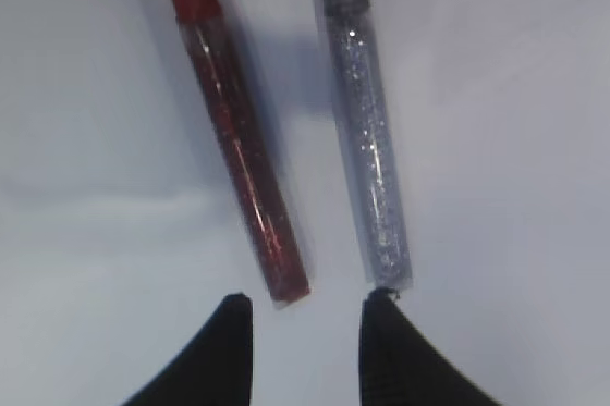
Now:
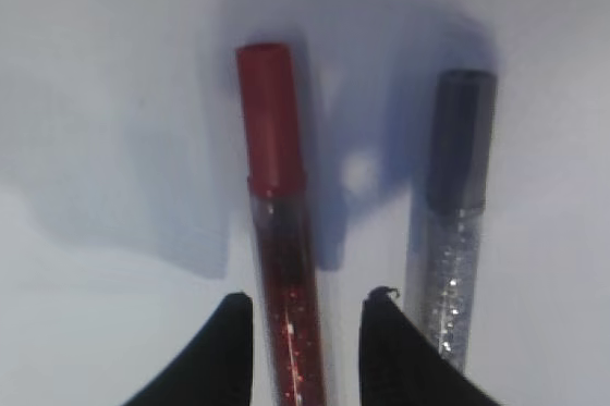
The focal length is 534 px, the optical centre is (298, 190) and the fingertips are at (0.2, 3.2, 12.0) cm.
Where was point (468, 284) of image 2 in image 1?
[380, 96]
